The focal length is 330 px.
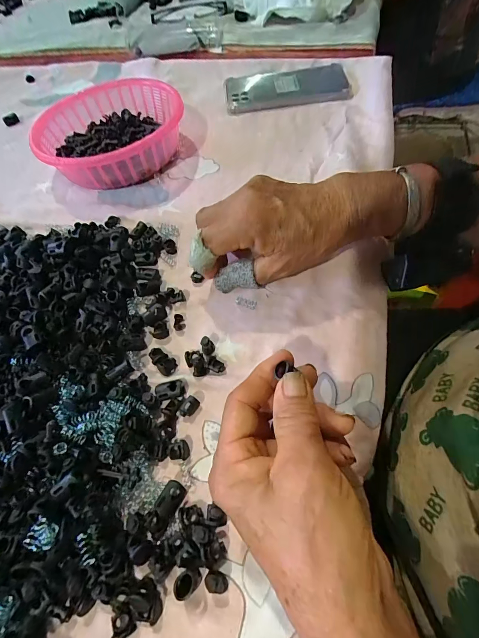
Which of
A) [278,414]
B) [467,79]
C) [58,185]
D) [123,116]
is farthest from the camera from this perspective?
[467,79]

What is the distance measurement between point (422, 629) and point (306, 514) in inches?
6.36

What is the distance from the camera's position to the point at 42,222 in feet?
1.226

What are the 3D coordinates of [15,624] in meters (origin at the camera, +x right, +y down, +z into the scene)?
(-0.123, 0.168, 0.183)

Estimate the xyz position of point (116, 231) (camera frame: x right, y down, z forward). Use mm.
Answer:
(-119, -85, 327)

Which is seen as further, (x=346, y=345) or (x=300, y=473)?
(x=346, y=345)

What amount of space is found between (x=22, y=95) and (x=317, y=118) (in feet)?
1.570

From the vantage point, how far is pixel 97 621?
0.189 m

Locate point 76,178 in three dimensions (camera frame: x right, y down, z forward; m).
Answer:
(-0.181, -0.156, 0.375)

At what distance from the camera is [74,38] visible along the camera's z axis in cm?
69.7

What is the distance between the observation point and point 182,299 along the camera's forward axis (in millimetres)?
292

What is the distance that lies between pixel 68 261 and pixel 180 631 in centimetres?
28.3

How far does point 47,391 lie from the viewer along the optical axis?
0.236m

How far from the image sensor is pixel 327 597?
0.124 m

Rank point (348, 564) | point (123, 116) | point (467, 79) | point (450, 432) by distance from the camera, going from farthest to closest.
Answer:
point (467, 79) > point (123, 116) > point (450, 432) > point (348, 564)

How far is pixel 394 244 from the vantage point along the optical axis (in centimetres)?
30.1

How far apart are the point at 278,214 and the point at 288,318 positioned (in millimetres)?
83

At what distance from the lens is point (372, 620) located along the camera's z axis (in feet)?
0.402

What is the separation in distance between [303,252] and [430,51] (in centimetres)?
89.3

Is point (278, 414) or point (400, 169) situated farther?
point (400, 169)

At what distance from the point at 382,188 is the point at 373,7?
29.12 inches

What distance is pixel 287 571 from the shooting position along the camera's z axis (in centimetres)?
13.3
